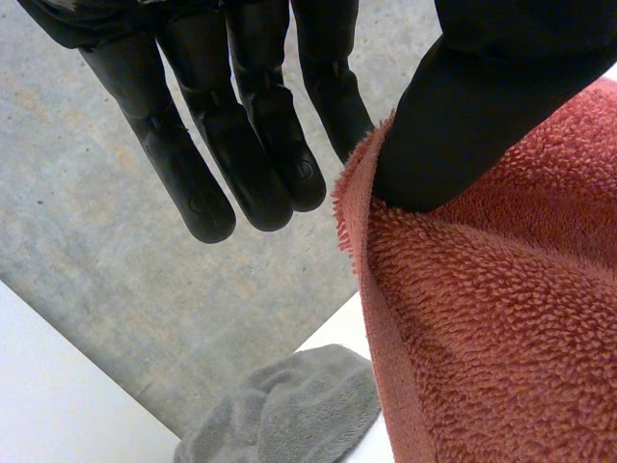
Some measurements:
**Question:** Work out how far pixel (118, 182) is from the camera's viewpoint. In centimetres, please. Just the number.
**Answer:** 60.8

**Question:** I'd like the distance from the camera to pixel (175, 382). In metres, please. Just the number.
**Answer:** 0.653

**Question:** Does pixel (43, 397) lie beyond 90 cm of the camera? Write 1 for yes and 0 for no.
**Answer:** 0

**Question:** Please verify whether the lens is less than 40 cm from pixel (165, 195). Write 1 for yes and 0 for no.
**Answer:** 0

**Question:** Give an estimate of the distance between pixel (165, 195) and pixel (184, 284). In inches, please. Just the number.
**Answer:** 6.0

